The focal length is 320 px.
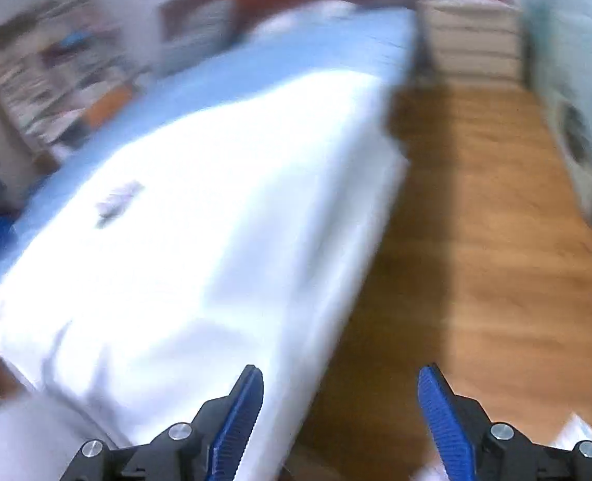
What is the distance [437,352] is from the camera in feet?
2.182

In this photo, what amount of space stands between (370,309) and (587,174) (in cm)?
88.0

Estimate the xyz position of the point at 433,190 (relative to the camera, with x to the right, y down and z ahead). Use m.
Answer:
(0.468, -0.189, 1.037)

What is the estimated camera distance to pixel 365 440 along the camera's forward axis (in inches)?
23.03

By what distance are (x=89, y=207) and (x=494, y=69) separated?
1.973m

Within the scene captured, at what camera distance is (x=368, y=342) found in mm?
745

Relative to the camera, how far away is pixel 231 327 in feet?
0.896

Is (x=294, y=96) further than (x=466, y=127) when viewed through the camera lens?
No

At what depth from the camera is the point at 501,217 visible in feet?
2.830

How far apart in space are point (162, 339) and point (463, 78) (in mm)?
1972

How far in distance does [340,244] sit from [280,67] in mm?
784

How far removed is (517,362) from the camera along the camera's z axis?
570 mm

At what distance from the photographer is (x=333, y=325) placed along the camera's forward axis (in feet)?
1.021

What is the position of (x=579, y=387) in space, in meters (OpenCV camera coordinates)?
(0.650, 0.315, 0.460)

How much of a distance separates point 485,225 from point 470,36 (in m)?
1.252

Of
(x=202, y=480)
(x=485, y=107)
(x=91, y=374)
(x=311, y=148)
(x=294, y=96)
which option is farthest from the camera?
(x=485, y=107)

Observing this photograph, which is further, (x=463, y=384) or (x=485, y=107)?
(x=485, y=107)

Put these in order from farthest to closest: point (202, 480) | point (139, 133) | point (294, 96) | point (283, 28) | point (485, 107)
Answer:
point (283, 28) → point (485, 107) → point (139, 133) → point (294, 96) → point (202, 480)

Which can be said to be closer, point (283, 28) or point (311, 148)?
point (311, 148)

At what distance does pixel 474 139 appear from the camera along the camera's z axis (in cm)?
117.9

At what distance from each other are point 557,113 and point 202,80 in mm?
1562

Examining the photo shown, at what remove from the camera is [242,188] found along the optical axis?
0.384m

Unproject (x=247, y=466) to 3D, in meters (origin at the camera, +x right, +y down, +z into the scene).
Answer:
(-0.044, 0.169, 0.199)
